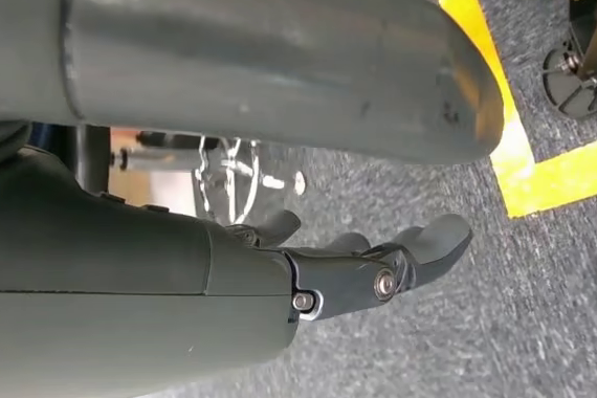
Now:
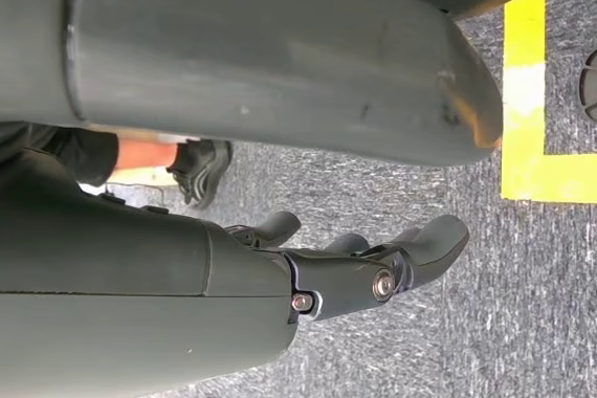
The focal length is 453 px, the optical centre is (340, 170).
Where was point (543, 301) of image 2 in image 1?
[587, 308]
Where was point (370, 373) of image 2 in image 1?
out of view
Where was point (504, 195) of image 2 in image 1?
[511, 214]
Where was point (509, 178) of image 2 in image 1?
[511, 196]
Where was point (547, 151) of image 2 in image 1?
[537, 159]
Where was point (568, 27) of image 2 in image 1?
[516, 44]
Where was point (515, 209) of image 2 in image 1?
[527, 225]
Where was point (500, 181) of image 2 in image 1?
[503, 203]
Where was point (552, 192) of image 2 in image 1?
[556, 195]
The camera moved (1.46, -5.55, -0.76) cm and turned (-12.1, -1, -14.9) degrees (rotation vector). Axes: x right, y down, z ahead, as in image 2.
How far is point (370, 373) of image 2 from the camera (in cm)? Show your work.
In image 1: out of view, so can't triangulate
Depth ≈ 101.8 cm
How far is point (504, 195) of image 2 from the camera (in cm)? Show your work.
In image 1: (511, 214)
Lens distortion: small
Corrected for the turn = (511, 214) rotated by (12.1, 1, 14.9) degrees = (514, 163)
Parallax in y = 163 − 195 = -32 px
Pixels from centre = 163 − 170 = -7 px
Depth = (focal length × move down − pixels from centre × move ahead) / parallax = (453 × (-5.55) − (-7) × (-0.76)) / (-32) = (-2514.15 − 5.32) / (-32) = -2519.47 / (-32) = 78.7 cm
